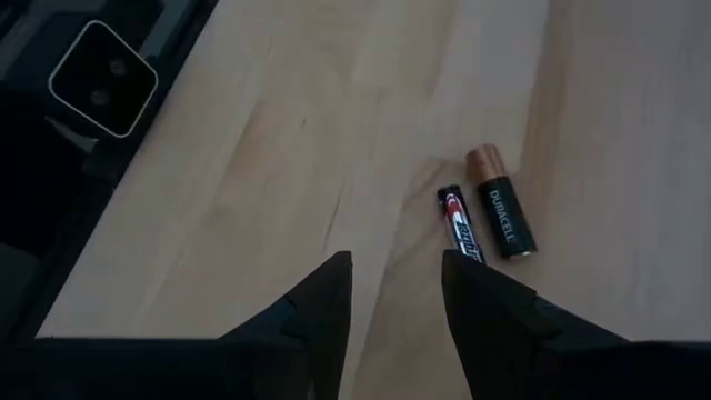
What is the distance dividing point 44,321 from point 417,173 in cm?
18.7

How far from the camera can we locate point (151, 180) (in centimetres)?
18.6

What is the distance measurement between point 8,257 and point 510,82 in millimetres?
261

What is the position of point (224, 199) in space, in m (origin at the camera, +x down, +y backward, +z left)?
(-0.001, -0.176, 0.065)

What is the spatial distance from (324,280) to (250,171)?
0.11 meters

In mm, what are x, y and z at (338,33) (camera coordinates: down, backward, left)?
(-95, -204, 12)

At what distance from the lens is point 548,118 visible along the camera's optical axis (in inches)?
6.58

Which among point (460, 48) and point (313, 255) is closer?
point (313, 255)

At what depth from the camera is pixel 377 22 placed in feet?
0.66

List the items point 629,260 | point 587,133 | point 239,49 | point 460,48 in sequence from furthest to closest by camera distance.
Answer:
point 239,49, point 460,48, point 587,133, point 629,260

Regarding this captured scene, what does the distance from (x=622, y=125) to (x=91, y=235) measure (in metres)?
0.26

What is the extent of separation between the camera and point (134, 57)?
0.589 ft

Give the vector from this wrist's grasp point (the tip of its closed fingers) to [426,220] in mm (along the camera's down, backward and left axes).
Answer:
(-11, -49, -19)

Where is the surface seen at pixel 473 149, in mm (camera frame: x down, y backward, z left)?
(-24, -167, -53)

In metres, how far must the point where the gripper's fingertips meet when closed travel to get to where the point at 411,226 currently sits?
0.05

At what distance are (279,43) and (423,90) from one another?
0.294 ft

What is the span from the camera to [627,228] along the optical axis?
14.5 centimetres

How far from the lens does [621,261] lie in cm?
14.1

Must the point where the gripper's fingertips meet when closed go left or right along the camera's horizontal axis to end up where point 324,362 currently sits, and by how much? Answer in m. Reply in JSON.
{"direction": "left", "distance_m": 0.017}

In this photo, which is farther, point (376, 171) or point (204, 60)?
point (204, 60)

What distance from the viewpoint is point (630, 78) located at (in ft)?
0.55

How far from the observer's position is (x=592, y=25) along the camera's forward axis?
182 mm

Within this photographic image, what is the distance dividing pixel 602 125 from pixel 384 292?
124 millimetres

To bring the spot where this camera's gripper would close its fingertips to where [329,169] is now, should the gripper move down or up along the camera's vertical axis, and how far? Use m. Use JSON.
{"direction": "up", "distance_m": 0.034}

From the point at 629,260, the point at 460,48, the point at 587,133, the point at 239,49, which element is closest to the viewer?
the point at 629,260

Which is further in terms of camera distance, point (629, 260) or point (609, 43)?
point (609, 43)

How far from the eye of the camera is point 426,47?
191mm
